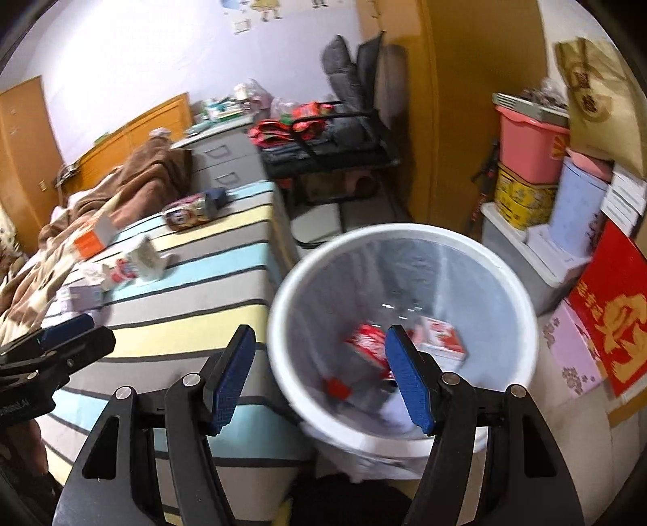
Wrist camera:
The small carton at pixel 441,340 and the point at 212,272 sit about 282 mm from each other.
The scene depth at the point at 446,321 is 284 mm.
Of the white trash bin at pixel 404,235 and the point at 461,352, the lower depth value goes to the point at 461,352.
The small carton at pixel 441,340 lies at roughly 243 mm from the camera.
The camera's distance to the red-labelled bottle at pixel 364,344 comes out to 263 mm.
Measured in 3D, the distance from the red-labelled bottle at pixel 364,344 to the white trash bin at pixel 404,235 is 132 mm.
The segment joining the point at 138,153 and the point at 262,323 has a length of 1192 mm.
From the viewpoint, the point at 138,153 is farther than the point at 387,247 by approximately 585 mm.
